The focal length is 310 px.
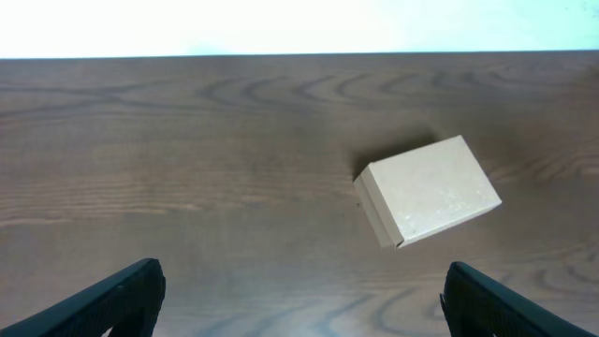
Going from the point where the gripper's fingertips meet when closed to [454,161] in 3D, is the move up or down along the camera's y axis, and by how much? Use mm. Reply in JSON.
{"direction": "up", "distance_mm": 46}

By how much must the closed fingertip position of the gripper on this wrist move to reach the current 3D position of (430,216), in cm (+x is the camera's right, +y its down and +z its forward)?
(21.0, 4.4, 39.6)

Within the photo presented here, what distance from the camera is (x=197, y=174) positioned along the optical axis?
0.583m

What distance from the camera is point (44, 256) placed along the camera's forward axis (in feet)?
1.636

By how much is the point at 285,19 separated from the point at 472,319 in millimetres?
644

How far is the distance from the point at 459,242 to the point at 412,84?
377 mm

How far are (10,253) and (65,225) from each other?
0.085 meters

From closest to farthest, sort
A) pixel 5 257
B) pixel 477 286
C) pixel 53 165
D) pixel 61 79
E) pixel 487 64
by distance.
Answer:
pixel 477 286 → pixel 5 257 → pixel 53 165 → pixel 61 79 → pixel 487 64

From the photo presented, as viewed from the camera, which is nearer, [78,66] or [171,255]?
[171,255]

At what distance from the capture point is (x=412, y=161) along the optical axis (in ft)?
1.732

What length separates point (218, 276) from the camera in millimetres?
518

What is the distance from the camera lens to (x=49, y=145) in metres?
0.571

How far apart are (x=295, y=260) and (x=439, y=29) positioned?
61.1 cm

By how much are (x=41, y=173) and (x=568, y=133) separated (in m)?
1.140

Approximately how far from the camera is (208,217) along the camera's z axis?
55.3 cm

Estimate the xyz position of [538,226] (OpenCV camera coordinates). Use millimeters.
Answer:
(492, 119, 624)

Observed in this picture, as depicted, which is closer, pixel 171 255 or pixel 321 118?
pixel 171 255

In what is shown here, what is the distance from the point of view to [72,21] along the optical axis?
56.3 cm

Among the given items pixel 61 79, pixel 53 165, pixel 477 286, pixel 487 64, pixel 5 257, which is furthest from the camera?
pixel 487 64

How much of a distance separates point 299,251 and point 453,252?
11.69 inches

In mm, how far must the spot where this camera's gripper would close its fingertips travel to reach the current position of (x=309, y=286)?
466

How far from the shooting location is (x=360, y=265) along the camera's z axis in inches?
21.72

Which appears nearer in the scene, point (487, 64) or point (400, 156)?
point (400, 156)

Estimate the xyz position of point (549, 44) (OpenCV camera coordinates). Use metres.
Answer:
(0.672, -0.336, 0.815)

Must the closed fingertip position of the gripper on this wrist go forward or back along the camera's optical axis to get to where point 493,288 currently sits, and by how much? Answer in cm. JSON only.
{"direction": "back", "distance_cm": 2.1}

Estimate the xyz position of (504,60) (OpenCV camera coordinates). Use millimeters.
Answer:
(538, -288, 800)

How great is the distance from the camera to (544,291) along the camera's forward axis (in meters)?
0.572
